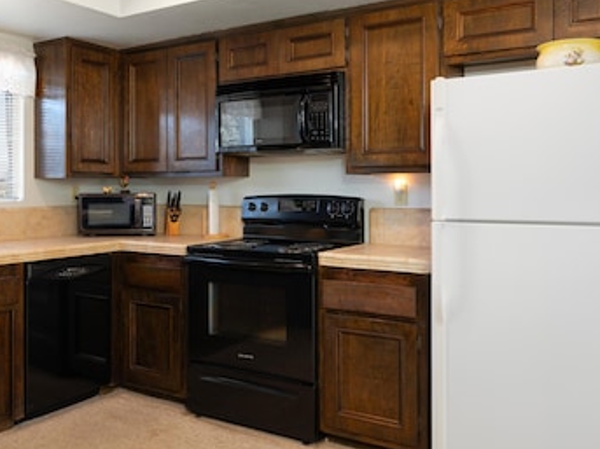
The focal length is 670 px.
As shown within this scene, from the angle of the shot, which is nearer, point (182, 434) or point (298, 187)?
point (182, 434)

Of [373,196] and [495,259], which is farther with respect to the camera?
[373,196]

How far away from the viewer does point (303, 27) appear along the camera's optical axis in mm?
3450

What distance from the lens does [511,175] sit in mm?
2496

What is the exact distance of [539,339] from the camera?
2.48 m

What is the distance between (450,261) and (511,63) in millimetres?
1203

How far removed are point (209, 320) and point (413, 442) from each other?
44.0 inches

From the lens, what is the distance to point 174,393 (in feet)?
11.7

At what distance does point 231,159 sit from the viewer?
3.84 meters

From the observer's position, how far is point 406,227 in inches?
140

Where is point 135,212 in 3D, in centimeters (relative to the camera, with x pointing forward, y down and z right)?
(396, -7, -100)

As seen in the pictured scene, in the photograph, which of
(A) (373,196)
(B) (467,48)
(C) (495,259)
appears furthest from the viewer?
(A) (373,196)

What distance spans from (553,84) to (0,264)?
95.6 inches

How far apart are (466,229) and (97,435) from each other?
1.92m

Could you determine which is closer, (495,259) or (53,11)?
(495,259)

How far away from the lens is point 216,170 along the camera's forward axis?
12.5ft

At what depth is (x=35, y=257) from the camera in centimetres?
315

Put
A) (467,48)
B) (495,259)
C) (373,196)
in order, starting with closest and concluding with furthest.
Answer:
1. (495,259)
2. (467,48)
3. (373,196)

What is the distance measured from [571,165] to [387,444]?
4.63 feet

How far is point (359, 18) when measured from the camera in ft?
10.8

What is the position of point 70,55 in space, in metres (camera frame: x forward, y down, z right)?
(3.72, -0.99, -1.34)

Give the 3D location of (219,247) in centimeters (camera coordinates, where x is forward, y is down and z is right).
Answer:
(336, 11, -41)

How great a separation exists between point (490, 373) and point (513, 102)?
0.98 meters
